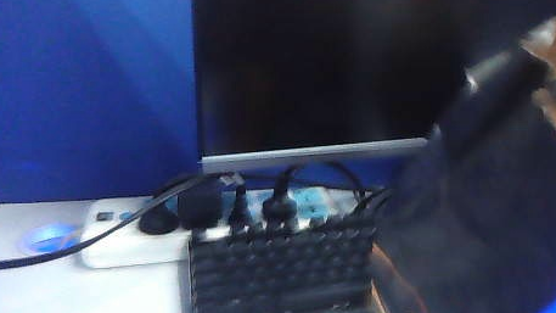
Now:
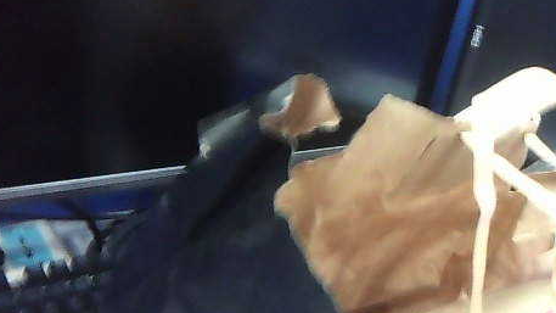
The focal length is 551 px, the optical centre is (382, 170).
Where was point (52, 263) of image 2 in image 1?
[330, 217]
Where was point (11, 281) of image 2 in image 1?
[302, 227]
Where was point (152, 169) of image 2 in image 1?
[407, 139]
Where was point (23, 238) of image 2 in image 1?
[308, 198]
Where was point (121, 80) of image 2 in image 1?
[385, 61]
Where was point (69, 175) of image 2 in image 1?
[345, 141]
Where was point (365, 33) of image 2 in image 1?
out of view
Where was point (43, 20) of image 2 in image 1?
[331, 11]
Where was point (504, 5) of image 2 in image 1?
out of view
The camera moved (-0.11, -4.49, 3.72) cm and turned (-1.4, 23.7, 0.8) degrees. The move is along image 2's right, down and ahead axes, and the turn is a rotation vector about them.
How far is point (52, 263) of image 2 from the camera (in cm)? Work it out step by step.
In image 1: (330, 217)
Lens distortion: small
Without the rotation = (330, 217) rotated by (1.4, -23.7, -0.8) degrees = (77, 211)
Shift in y = 211 - 263 = -52 px
Pixels from centre = 211 - 170 = 41 px
Depth = (focal length * move down - pixels from centre * move ahead) / shift = (551 * (-4.49) - 41 * 3.72) / (-52) = (-2473.99 - 152.52) / (-52) = -2626.51 / (-52) = 50.5 cm
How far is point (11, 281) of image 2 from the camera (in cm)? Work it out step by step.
In image 1: (302, 227)
Lens distortion: small
Without the rotation = (302, 227) rotated by (1.4, -23.7, -0.8) degrees = (40, 225)
Shift in y = 225 - 281 = -56 px
Pixels from centre = 225 - 170 = 55 px
Depth = (focal length * move down - pixels from centre * move ahead) / shift = (551 * (-4.49) - 55 * 3.72) / (-56) = (-2473.99 - 204.6) / (-56) = -2678.59 / (-56) = 47.8 cm
